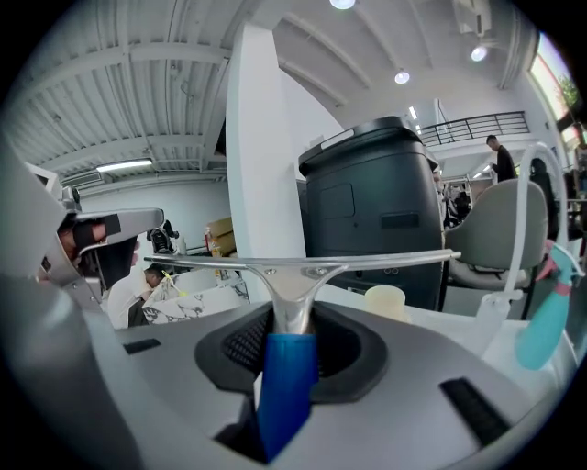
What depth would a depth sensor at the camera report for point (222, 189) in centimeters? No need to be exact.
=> 368 centimetres
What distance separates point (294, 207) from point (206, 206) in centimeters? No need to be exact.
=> 378 centimetres
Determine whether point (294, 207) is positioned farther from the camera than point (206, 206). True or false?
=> false
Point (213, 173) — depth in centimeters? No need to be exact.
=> 316 centimetres
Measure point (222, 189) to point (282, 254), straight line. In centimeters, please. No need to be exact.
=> 398 centimetres
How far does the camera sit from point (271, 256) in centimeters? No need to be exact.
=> 50 centimetres
